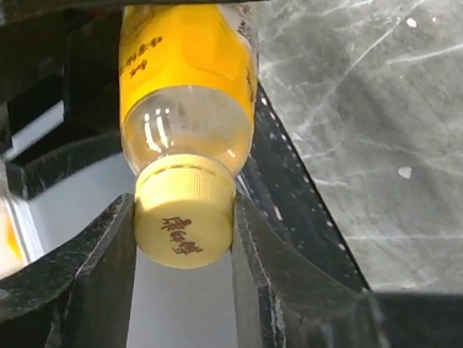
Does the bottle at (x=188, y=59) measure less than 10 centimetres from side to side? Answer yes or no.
yes
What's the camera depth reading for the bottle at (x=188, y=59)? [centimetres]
The picture puts the bottle at (x=188, y=59) at a depth of 17.9 centimetres.
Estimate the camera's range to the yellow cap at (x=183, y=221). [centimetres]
From the viewpoint of this photo, the yellow cap at (x=183, y=221) is 13.7 centimetres away.
